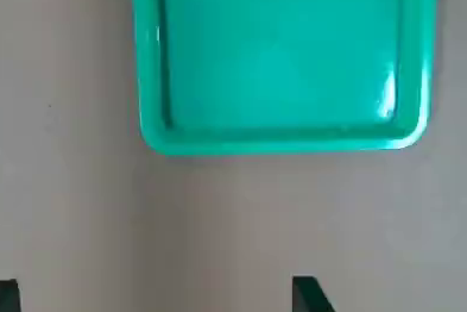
Q: Tell me if the emerald-green square plastic tray at <285, 26> is further right than the fingers.
A: yep
Q: how far do the fingers have to go forward to get to the emerald-green square plastic tray at <285, 26>
Use centimeters. Roughly is fine. Write numbers in words.
A: forty centimetres
Q: Per the end effector's camera, does it need to go up or down to point at the emerald-green square plastic tray at <285, 26>?
A: up
